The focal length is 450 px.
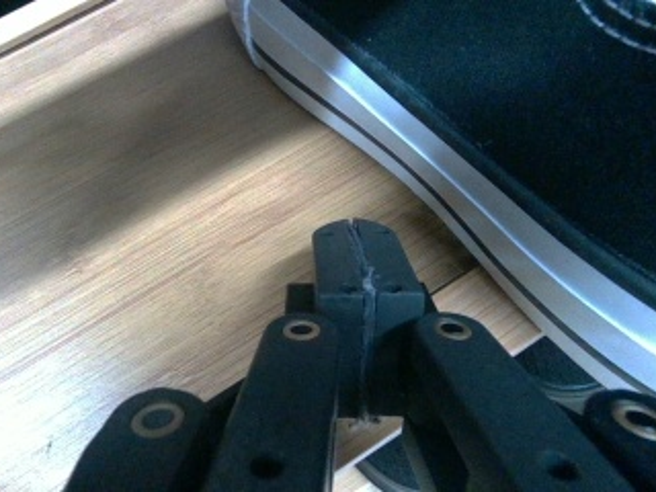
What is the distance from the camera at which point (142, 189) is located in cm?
14.8

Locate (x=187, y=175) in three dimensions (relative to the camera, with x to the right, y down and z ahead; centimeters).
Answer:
(-4.8, -2.4, 14.8)

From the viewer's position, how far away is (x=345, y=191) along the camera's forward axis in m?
0.139

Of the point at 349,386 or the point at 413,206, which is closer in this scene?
the point at 349,386

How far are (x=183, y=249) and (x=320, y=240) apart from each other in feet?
0.187

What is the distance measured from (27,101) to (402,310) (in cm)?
18.4

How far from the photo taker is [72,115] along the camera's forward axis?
17.0cm

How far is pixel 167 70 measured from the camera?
0.174 meters

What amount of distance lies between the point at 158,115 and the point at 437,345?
0.457 ft

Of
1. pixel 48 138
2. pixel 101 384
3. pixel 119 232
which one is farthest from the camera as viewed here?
pixel 48 138

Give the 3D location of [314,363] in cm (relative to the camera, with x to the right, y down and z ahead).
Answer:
(-0.2, 1.7, 6.5)

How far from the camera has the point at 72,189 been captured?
0.498 feet

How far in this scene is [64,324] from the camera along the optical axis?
12.9 cm

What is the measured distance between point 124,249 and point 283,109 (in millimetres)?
72

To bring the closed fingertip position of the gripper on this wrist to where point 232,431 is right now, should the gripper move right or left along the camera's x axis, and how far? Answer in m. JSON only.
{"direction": "left", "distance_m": 0.017}

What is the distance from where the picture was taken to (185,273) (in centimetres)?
13.1

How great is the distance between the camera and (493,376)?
0.207 ft

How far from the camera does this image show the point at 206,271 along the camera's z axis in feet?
0.429

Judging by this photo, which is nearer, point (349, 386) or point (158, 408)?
point (158, 408)

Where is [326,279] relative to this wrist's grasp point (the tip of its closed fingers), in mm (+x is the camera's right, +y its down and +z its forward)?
(-6, 0, -29)

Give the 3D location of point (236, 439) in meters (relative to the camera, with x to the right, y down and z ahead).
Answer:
(-0.011, 0.023, 0.052)

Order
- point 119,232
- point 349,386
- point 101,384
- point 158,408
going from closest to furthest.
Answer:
point 158,408, point 349,386, point 101,384, point 119,232

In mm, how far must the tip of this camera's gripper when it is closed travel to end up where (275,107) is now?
76

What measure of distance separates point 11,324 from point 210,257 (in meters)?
0.065

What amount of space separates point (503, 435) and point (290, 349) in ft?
0.103

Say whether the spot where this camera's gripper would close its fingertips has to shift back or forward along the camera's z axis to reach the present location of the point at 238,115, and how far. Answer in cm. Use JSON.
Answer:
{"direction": "forward", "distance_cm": 4.5}

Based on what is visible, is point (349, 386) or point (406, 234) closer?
point (349, 386)
